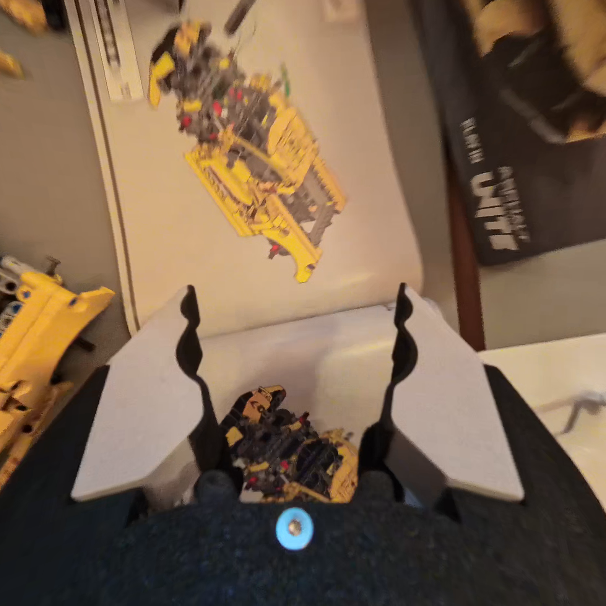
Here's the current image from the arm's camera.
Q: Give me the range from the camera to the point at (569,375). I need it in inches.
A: 9.5 inches
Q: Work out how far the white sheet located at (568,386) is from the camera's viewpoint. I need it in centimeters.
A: 24.1 centimeters
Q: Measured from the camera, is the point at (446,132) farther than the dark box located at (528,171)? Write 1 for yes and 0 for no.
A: 1
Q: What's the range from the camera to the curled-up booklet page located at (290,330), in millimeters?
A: 189 millimeters
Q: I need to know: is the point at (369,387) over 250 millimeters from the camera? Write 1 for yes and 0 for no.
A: 0
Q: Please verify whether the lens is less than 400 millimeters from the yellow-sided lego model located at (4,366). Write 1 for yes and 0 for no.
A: 1
